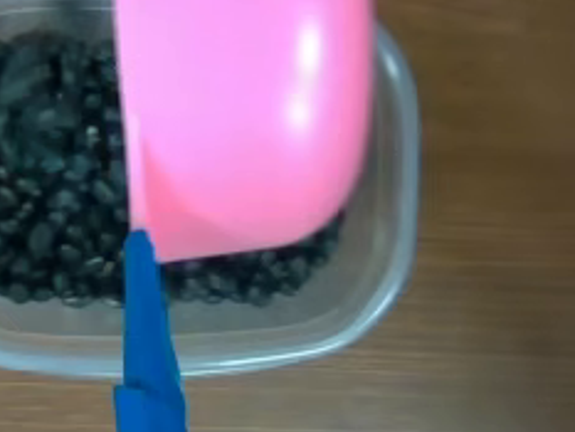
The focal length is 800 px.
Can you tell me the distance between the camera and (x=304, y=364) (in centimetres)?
33.5

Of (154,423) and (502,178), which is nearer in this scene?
(154,423)

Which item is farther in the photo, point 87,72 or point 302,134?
point 87,72

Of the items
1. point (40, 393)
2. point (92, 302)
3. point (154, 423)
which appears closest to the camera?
point (154, 423)

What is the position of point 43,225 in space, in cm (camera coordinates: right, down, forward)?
(-7.6, 0.3, 24.2)

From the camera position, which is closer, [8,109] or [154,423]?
[154,423]

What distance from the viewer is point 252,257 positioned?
0.278 m

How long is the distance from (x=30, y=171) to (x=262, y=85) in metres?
0.133

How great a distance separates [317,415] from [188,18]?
9.51 inches

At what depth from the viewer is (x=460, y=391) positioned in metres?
0.361

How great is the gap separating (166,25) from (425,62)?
0.232 meters

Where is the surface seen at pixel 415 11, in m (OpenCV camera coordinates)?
(0.051, -0.084, 0.341)

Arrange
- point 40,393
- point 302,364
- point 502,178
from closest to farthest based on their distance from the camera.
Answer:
1. point 40,393
2. point 302,364
3. point 502,178

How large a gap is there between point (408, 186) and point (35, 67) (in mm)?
124

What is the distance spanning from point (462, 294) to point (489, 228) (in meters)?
0.031

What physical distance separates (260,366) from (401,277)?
0.054 metres

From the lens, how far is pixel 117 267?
0.814ft

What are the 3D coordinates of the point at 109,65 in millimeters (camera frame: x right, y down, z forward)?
(-56, -47, 246)

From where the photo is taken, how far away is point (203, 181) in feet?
0.435

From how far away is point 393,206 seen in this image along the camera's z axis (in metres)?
0.266

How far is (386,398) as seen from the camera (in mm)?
349

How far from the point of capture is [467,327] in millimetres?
360

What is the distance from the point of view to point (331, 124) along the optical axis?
135 millimetres
